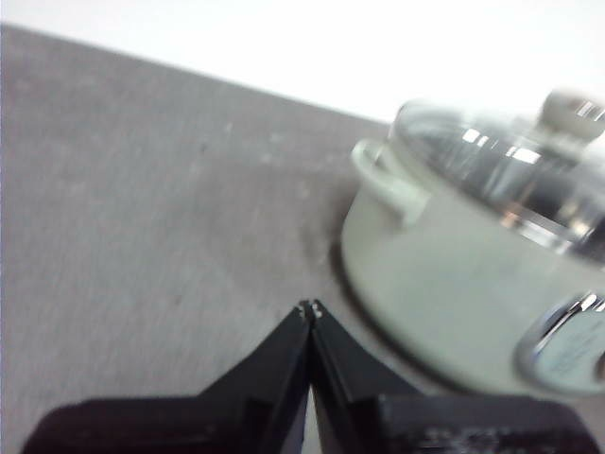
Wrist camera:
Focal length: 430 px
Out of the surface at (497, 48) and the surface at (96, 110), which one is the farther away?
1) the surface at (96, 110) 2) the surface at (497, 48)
2)

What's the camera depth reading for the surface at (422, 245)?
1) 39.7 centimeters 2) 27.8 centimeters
2)

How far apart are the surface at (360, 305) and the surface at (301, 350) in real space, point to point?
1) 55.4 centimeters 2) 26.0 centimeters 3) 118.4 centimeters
2)

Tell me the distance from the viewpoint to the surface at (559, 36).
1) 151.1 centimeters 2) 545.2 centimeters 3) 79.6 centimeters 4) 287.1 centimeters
3)

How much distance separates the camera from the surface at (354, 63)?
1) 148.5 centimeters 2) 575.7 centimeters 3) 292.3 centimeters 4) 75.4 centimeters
4)

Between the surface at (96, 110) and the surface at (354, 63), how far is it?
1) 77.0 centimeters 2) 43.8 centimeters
2)

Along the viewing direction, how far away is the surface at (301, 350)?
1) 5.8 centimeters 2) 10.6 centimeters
2)

